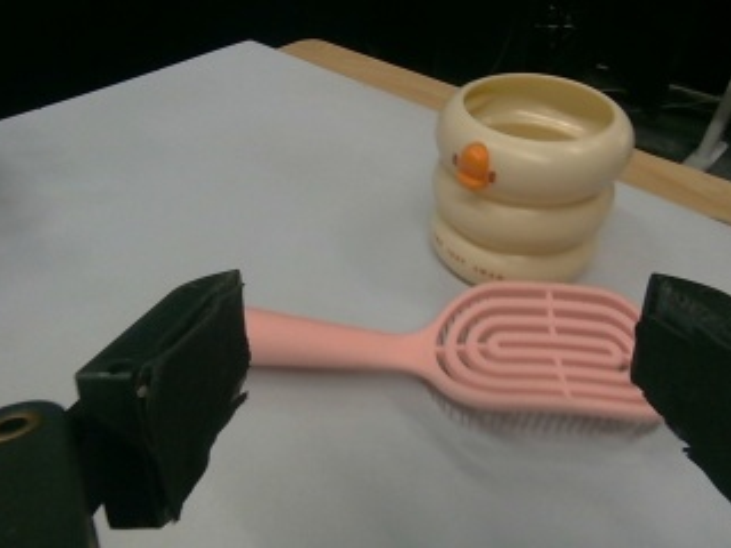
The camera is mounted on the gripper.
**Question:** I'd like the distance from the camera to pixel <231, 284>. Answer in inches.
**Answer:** Pixel <231, 284> sits about 3.6 inches away.

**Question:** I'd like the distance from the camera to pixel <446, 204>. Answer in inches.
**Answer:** Pixel <446, 204> sits about 10.8 inches away.

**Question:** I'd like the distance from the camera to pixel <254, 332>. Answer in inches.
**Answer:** Pixel <254, 332> sits about 9.5 inches away.

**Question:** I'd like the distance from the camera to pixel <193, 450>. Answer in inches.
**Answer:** Pixel <193, 450> sits about 3.0 inches away.

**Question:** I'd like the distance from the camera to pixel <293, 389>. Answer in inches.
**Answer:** Pixel <293, 389> sits about 9.9 inches away.

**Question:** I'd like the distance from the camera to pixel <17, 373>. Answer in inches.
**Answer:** Pixel <17, 373> sits about 10.5 inches away.

